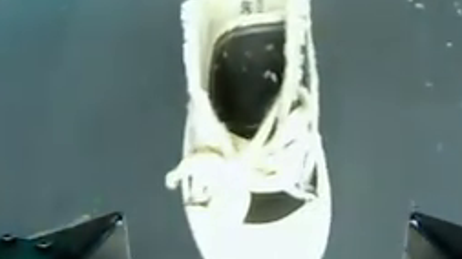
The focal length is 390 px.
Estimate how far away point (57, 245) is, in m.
0.077
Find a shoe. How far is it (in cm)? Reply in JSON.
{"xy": [251, 181], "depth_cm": 20.2}
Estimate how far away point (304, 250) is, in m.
0.215
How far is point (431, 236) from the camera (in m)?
0.087
